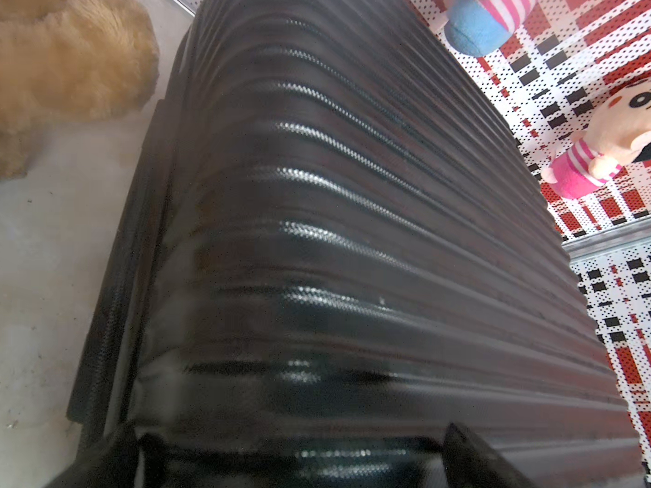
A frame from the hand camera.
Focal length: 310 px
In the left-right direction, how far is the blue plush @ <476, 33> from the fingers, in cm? 20.4 centimetres right
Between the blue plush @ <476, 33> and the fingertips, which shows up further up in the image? the blue plush @ <476, 33>
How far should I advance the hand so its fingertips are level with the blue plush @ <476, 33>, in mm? 341 millimetres
